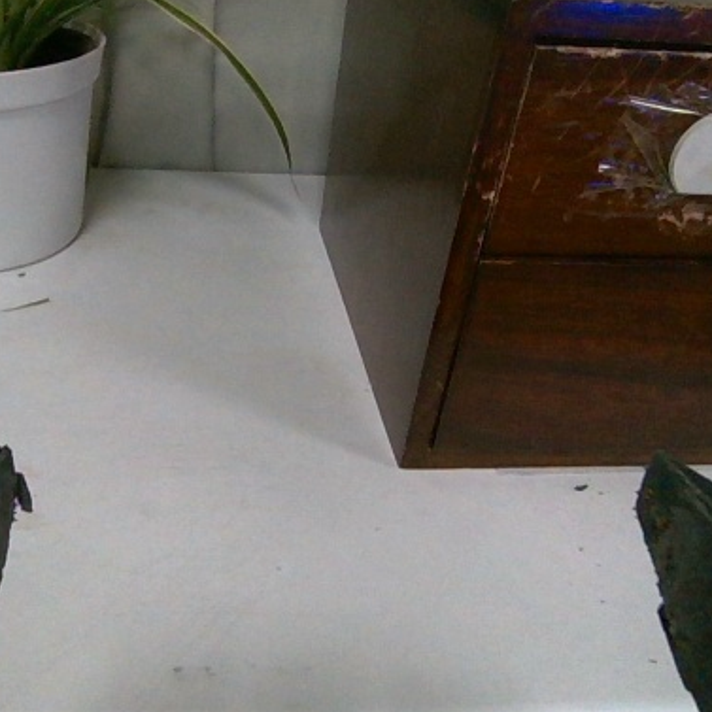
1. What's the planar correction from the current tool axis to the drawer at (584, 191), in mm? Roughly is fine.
Right: 113mm, down: 26mm.
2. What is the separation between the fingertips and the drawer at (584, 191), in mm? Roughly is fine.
219mm.
